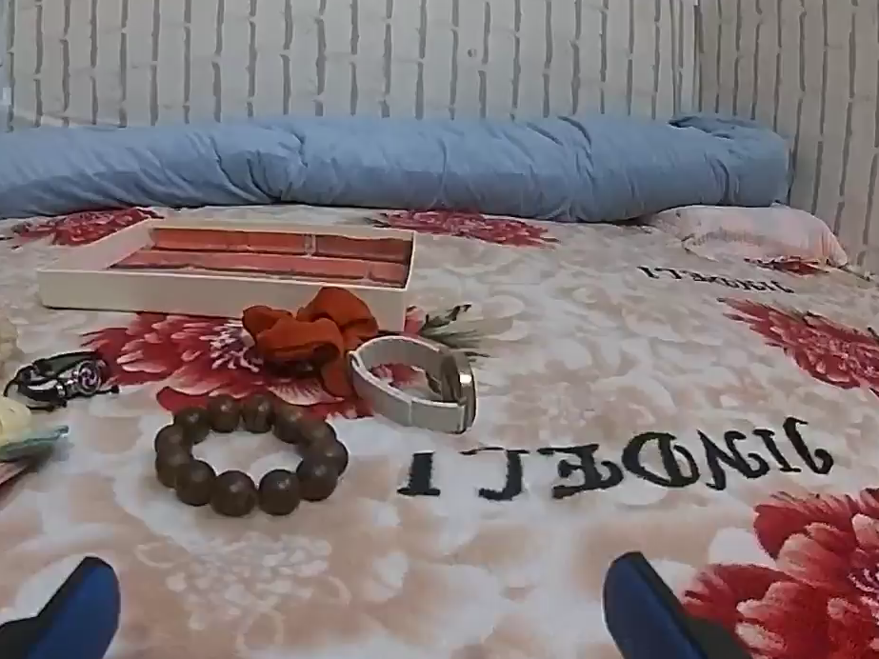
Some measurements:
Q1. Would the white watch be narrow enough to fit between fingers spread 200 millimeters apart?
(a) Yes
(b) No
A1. a

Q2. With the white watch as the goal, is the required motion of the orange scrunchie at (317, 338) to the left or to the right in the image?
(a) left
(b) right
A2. b

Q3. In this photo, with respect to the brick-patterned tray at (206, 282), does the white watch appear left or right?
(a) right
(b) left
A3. a

